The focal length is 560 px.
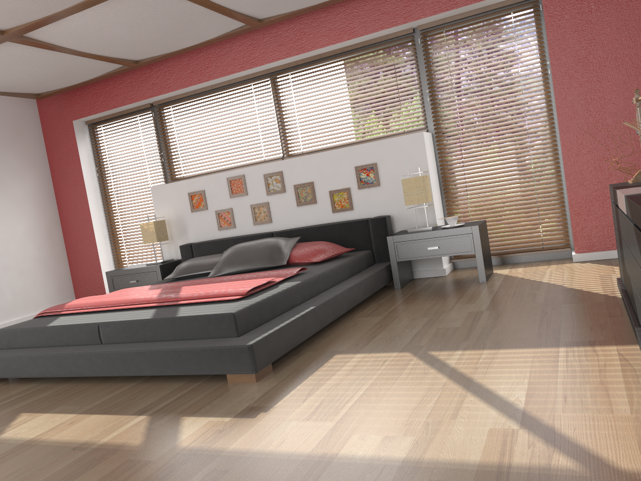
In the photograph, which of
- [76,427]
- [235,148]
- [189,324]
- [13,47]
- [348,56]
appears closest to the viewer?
[76,427]

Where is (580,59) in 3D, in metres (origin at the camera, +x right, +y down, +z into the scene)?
(1.91, -1.33, 4.08)

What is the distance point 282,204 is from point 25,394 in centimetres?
273

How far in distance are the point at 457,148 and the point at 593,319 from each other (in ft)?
7.65

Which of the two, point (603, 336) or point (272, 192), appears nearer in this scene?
point (603, 336)

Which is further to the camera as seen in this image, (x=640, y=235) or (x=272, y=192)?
(x=272, y=192)

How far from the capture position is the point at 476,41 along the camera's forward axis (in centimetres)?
453

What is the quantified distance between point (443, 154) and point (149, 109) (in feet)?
10.6

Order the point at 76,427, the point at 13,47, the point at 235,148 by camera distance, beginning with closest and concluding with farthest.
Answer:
the point at 76,427, the point at 13,47, the point at 235,148

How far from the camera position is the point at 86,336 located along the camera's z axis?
3.18 meters

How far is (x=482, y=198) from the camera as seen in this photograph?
15.5ft

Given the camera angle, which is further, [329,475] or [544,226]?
[544,226]

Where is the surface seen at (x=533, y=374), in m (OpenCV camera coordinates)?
(0.82, 0.51, 2.12)

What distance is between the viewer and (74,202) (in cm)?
636

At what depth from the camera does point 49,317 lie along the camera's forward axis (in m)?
3.71

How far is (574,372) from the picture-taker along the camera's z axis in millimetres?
2081

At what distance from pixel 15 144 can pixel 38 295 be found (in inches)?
66.0

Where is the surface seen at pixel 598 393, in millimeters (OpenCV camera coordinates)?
(932, 514, 1864)

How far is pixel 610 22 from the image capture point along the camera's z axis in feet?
13.0

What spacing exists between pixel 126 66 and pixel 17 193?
194 centimetres

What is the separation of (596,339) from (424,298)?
151cm

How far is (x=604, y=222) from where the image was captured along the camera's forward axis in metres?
4.16

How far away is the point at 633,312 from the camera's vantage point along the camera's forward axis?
254 centimetres
